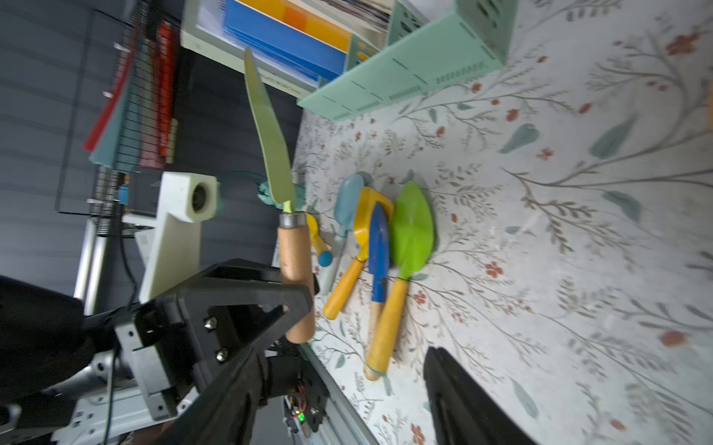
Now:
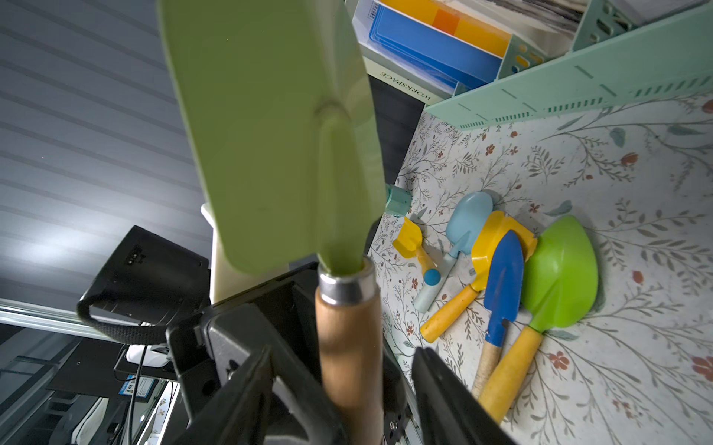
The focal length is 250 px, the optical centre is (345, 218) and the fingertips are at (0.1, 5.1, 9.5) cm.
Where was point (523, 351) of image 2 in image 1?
[396, 299]
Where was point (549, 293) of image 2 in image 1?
[408, 247]
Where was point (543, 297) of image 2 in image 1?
[405, 250]
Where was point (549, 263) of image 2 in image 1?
[404, 222]
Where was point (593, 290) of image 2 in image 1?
[432, 236]
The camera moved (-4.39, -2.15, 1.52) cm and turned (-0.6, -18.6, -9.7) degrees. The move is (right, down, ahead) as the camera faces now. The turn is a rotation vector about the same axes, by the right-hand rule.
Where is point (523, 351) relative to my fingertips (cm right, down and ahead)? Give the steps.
Match in image 1: (396, 299)
Lens distortion: small
Without the rotation = (396, 299) rotated by (0.6, 18.6, 9.7) degrees = (472, 321)
Shift in x = 472 − 523 = -51 px
Pixels from centre = 472 − 345 = 127 px
Depth = (focal length × move right − pixels from centre × move ahead) ÷ shift = (250 × (-4.39) − 127 × 1.52) ÷ (-51) = (-1097.5 − 193.04) ÷ (-51) = -1290.54 ÷ (-51) = 25.3 cm
Right of the camera ≈ 18.1 cm
Down from the camera ≈ 12.7 cm
From the fingertips = (right, down, depth) − fingertips = (18.1, 12.7, 25.3) − (0.1, 5.1, 9.5) = (18.0, 7.6, 15.8) cm
Between the fingers? no
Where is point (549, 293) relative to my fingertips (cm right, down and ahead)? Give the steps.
Match in image 1: (408, 247)
Lens distortion: small
Without the rotation = (408, 247) rotated by (0.6, 18.6, 9.7) degrees = (498, 268)
Shift in x = 498 − 549 = -51 px
Pixels from centre = 498 − 345 = 153 px
Depth = (focal length × move right − pixels from centre × move ahead) ÷ shift = (250 × (-4.39) − 153 × 1.52) ÷ (-51) = (-1097.5 − 232.56) ÷ (-51) = -1330.06 ÷ (-51) = 26.1 cm
Right of the camera ≈ 21.3 cm
Down from the camera ≈ 7.4 cm
From the fingertips = (right, down, depth) − fingertips = (21.3, 7.4, 26.1) − (0.1, 5.1, 9.5) = (21.2, 2.3, 16.6) cm
Between the fingers? no
